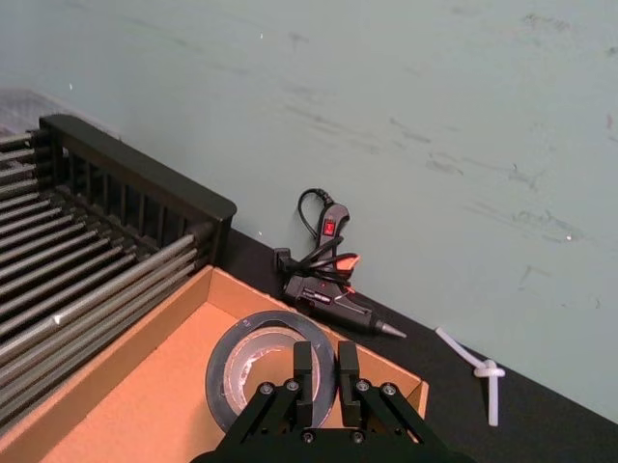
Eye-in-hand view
depth of the cardboard floor at (145,386)
In centimeters, please. Just the number. -> 26.4
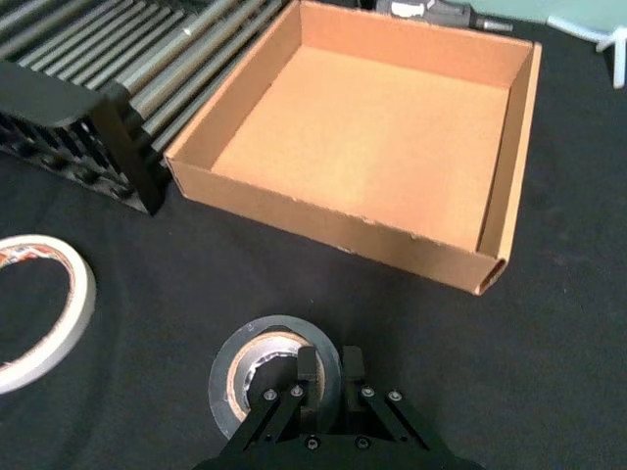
depth of the roll at (240,365)
In centimeters, please. Just the number. -> 18.3
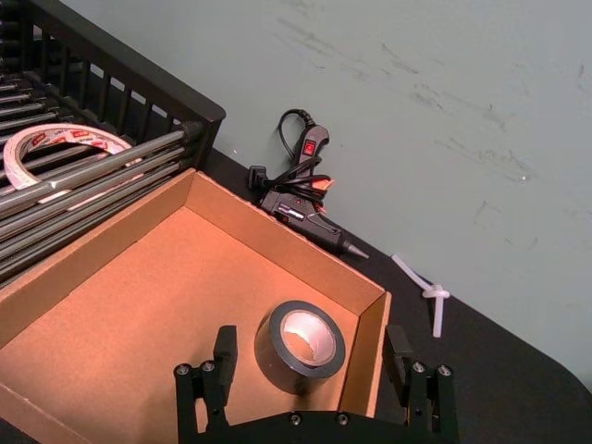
depth of pixel (576,93)
In centimeters, please. Just the number. -> 29.4
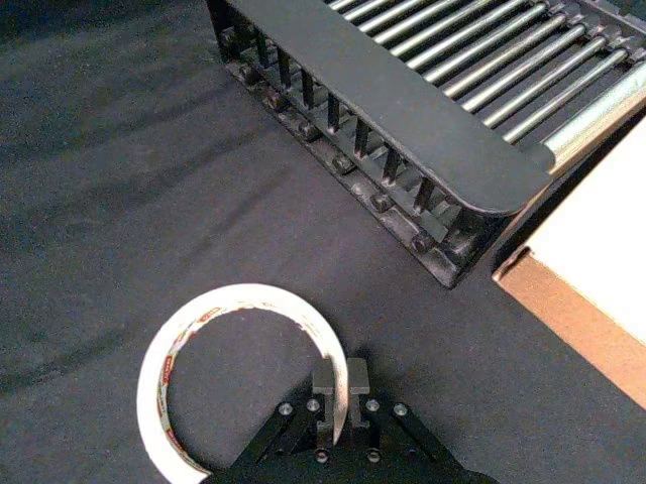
depth of the white tape at (233,376)
In centimeters, please. Just the number. -> 18.7
